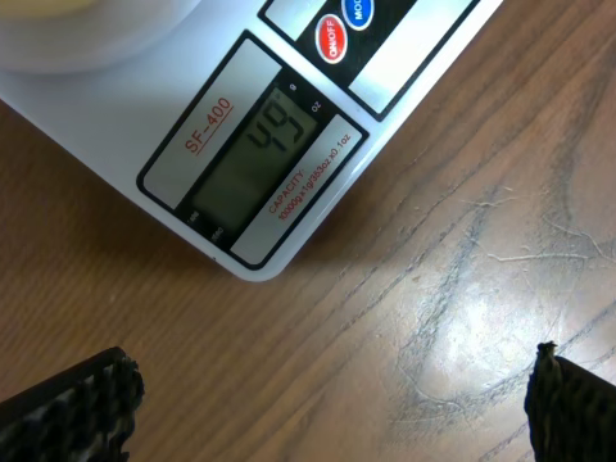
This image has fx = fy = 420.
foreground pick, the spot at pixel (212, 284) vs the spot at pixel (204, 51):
The spot at pixel (204, 51).
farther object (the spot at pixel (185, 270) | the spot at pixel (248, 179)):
The spot at pixel (185, 270).
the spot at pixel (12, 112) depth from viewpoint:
17.8 centimeters.
